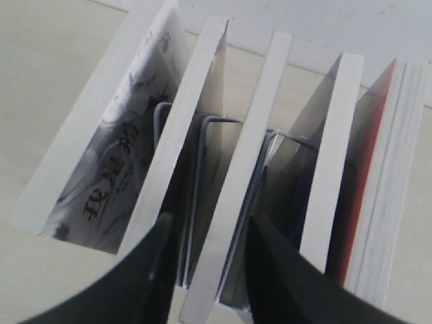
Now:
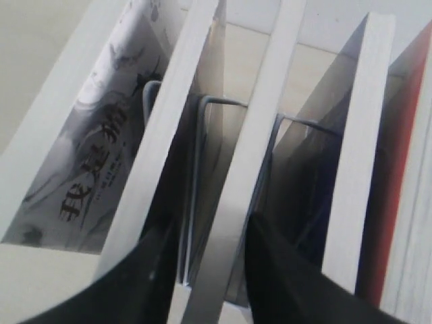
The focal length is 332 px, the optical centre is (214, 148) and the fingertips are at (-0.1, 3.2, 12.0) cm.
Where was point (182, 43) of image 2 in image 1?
[189, 73]
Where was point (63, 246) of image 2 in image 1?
[83, 242]
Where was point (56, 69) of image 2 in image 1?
[84, 94]
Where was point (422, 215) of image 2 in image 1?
[379, 218]
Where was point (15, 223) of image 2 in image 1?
[50, 219]
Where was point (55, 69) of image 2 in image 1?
[84, 93]
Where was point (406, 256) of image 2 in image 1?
[365, 250]
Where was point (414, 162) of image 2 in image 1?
[374, 174]
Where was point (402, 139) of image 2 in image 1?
[367, 155]
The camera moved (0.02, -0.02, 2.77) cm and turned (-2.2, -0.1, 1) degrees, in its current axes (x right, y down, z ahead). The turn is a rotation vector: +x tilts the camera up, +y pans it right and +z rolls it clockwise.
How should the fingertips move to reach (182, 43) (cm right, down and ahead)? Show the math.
Match in image 1: (189, 73)
Lens distortion: small
With the camera's turn undone = (189, 73) rotated by (2.2, 0.1, -1) degrees = (188, 60)
Parallax in y = 60 - 43 = 17 px
Pixels from centre = 60 - 148 = -88 px
Depth = (focal length · move down - pixels from centre · move ahead) / parallax = (332 · (-0.02) - (-88) · 2.77) / 17 = (-6.64 - (-243.76)) / 17 = 237.12 / 17 = 13.9 cm
Right of the camera = (x - centre x) · depth / focal length = (182 - 214) · 13.9 / 332 = -1.3 cm
Down from the camera = (y - centre y) · depth / focal length = (43 - 148) · 13.9 / 332 = -4.4 cm
Offset = (right, down, depth) - fingertips = (-1.3, -4.4, 13.9) - (-0.1, 3.2, 12.0) = (-1.2, -7.6, 1.9) cm
Would the fingertips close on that exact spot? no
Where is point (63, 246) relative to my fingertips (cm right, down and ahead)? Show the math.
Match in image 1: (83, 242)
Lens distortion: small
With the camera's turn undone = (83, 242) rotated by (2.2, 0.1, -1) degrees = (87, 231)
Parallax in x = 87 - 63 = 24 px
Pixels from centre = 87 - 214 = -127 px
Depth = (focal length · move right - pixels from centre · move ahead) / parallax = (332 · 0.02 - (-127) · 2.77) / 24 = (6.64 - (-351.79)) / 24 = 358.43 / 24 = 14.9 cm
Right of the camera = (x - centre x) · depth / focal length = (63 - 214) · 14.9 / 332 = -6.8 cm
Down from the camera = (y - centre y) · depth / focal length = (246 - 148) · 14.9 / 332 = 4.4 cm
Offset = (right, down, depth) - fingertips = (-6.8, 4.4, 14.9) - (-0.1, 3.2, 12.0) = (-6.7, 1.2, 2.9) cm
Would the fingertips close on that exact spot? no
